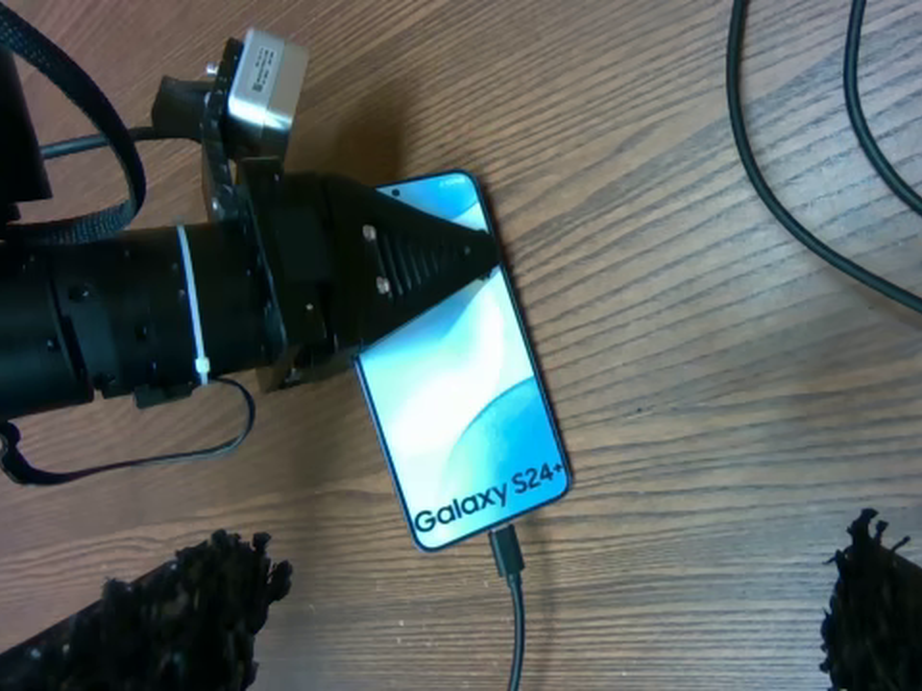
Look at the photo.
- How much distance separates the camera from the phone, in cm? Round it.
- 29 centimetres.
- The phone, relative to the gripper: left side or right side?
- Left.
